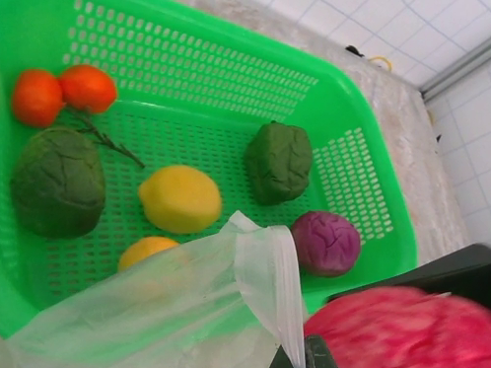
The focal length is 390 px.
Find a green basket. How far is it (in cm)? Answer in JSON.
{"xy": [201, 80], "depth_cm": 37.0}
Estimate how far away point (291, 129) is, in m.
0.403
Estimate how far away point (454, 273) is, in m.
0.148
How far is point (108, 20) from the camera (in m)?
0.286
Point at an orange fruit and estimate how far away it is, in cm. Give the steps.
Location: (36, 97)
Endpoints: (31, 126), (46, 71)
Size in the image = √((46 − 31)² + (126 − 71)²) = 57 px
Real size ≈ 4.2 cm
Distance from the camera = focal length × real size / size in the image = 390 × 4.2 / 57 = 28.7 cm
